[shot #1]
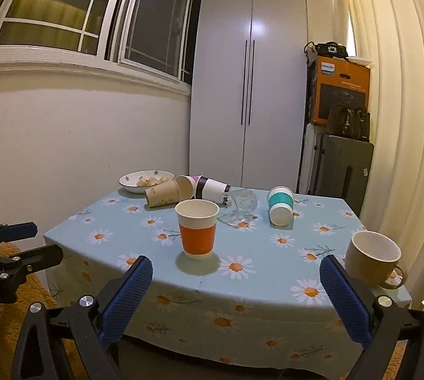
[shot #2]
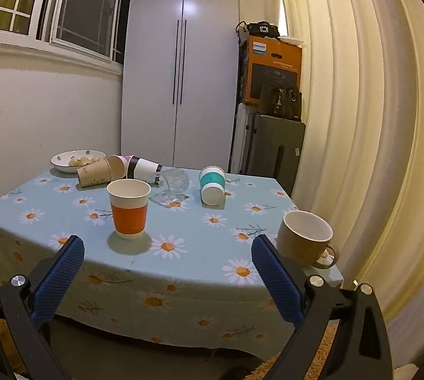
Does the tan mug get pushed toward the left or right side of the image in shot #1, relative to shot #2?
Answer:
right
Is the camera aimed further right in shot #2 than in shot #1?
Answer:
yes
